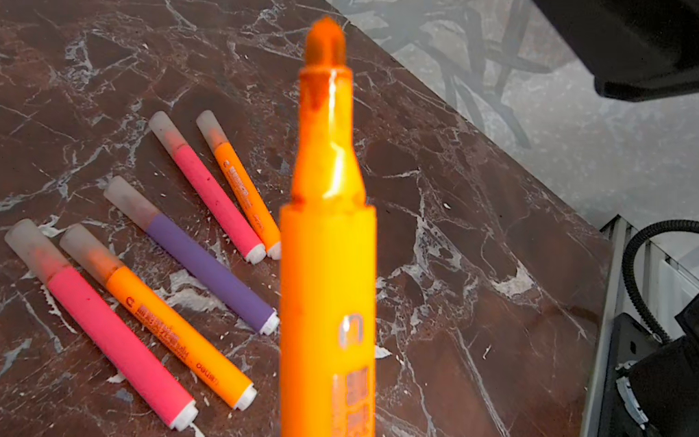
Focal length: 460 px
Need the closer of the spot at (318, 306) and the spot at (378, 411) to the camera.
The closer one is the spot at (318, 306).
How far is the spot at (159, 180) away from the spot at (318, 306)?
About 288 millimeters.
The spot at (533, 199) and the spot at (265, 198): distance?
Best guess: 357 millimeters.
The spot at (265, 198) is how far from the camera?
355 millimeters from the camera.
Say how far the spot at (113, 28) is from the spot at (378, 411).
Just about 369 millimeters.
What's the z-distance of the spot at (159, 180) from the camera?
317 millimeters from the camera.
